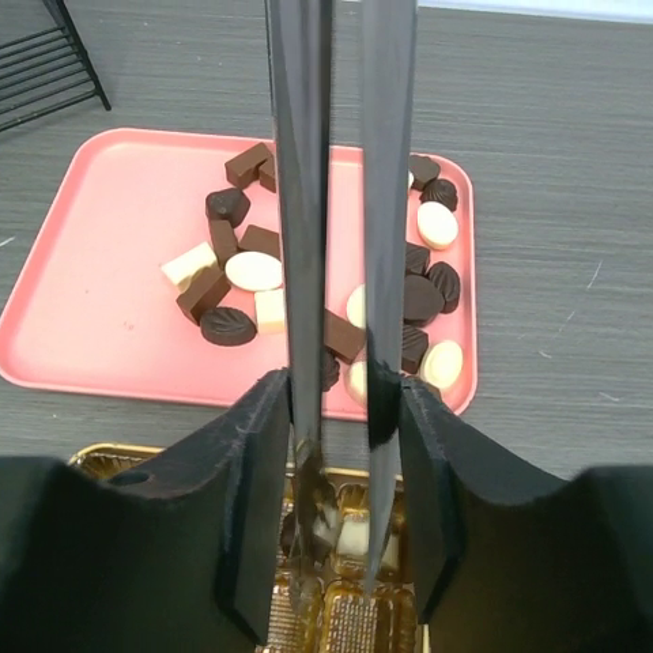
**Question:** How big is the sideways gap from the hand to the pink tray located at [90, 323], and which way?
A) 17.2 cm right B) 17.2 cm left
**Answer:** B

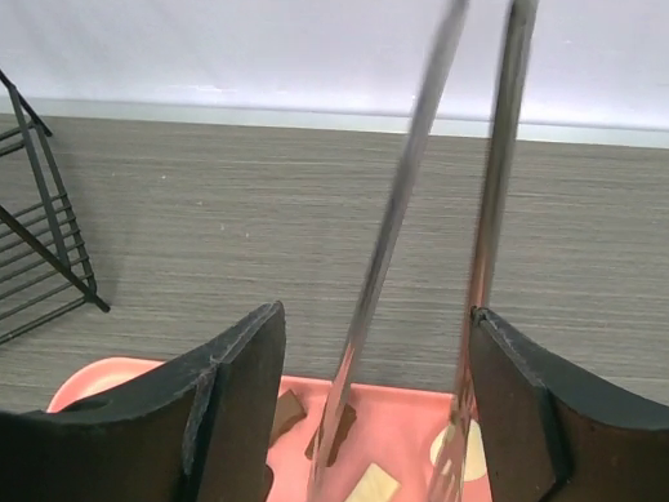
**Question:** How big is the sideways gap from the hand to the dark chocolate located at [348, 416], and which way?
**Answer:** 1.7 cm left

